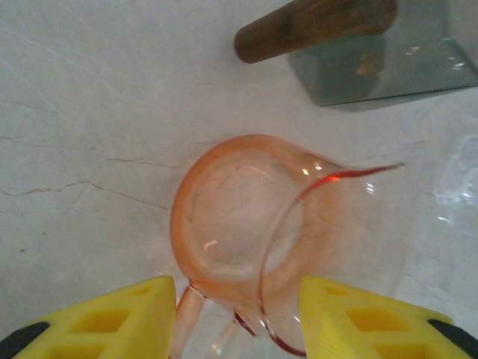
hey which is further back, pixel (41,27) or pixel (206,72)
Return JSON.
{"result": "pixel (206,72)"}

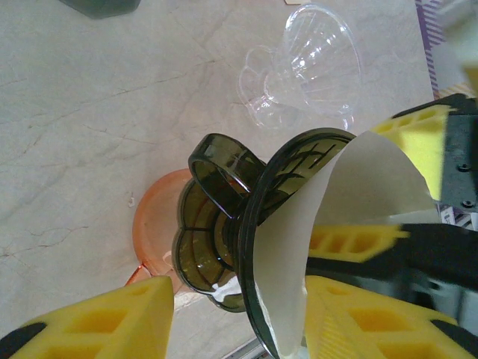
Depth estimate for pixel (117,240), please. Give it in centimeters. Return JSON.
{"result_cm": 23.2}

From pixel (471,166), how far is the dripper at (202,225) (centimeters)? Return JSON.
{"result_cm": 15.0}

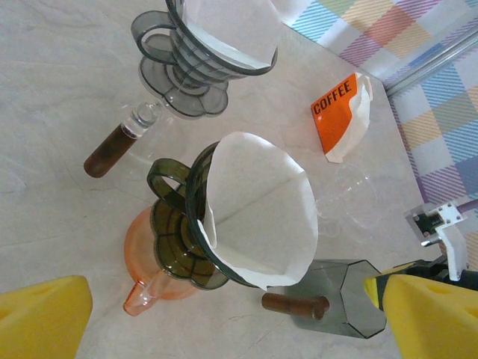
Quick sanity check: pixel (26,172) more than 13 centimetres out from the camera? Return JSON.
{"result": true}

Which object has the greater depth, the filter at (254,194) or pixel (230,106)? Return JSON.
{"result": "pixel (230,106)"}

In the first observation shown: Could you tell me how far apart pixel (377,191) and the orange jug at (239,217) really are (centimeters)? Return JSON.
{"result_cm": 12.3}

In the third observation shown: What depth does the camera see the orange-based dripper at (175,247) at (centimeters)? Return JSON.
{"result_cm": 23.8}

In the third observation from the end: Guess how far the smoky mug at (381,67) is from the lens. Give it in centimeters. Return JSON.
{"result_cm": 14.6}

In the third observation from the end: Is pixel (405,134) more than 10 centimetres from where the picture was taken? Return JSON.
{"result": true}

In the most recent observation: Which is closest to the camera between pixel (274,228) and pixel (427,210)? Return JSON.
{"result": "pixel (274,228)"}

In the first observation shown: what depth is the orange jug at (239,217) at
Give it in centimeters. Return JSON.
{"result_cm": 19.0}

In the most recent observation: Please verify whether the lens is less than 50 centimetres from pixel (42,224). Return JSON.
{"result": true}

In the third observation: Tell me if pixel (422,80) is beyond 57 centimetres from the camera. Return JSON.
{"result": true}

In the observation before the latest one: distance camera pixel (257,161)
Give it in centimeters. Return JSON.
{"result_cm": 11.4}

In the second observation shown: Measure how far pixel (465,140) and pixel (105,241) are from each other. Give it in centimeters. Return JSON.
{"result_cm": 24.3}

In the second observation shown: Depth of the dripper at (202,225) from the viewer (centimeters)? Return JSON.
{"result_cm": 17.2}

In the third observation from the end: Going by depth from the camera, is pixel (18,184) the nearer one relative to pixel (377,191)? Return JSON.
{"result": true}

